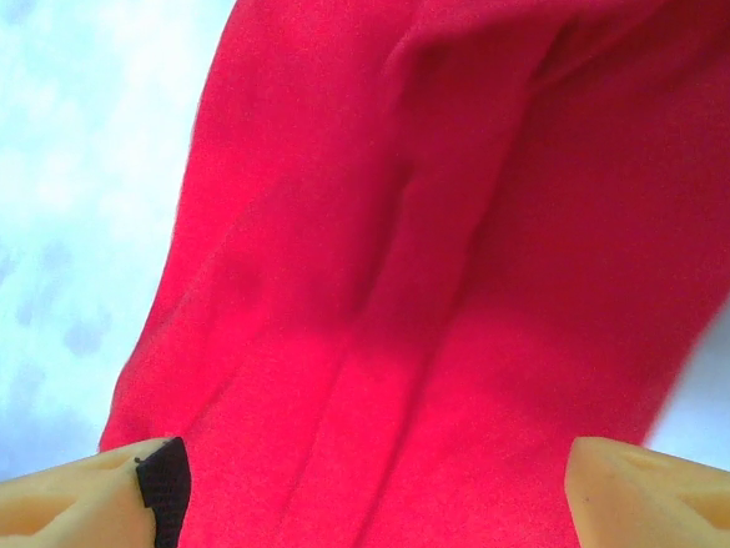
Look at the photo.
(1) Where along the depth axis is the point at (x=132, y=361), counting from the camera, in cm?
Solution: Measured from the camera, the point at (x=132, y=361) is 19.6 centimeters away.
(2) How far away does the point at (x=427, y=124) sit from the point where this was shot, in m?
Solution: In camera coordinates, the point at (x=427, y=124) has a depth of 0.147 meters.
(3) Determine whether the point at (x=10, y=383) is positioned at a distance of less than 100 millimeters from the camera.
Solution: No
